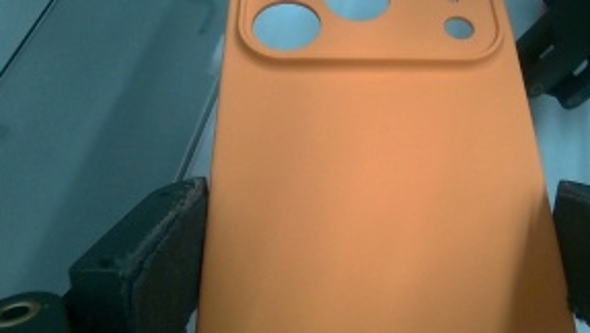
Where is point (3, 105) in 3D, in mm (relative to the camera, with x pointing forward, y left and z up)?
(208, 126, 26)

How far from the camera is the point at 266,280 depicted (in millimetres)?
82

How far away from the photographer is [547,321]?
0.246 ft

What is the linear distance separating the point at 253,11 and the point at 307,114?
29mm

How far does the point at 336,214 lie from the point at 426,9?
2.13 inches

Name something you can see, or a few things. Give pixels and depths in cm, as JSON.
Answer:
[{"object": "case", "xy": [379, 218], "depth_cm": 8.6}]

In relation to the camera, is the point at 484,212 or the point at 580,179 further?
the point at 580,179

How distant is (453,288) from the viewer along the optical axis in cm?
7.9

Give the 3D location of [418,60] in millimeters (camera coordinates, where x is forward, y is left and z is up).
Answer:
(97, -27, 23)

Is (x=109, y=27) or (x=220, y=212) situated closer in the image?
(x=220, y=212)

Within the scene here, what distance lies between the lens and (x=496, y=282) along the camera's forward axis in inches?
3.07

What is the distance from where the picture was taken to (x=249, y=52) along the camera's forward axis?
0.101 metres

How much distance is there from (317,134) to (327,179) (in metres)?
0.010

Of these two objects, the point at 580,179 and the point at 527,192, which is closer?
the point at 527,192

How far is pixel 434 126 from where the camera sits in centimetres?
9.2

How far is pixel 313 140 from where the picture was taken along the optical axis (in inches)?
3.62

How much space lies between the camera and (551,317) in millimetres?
75
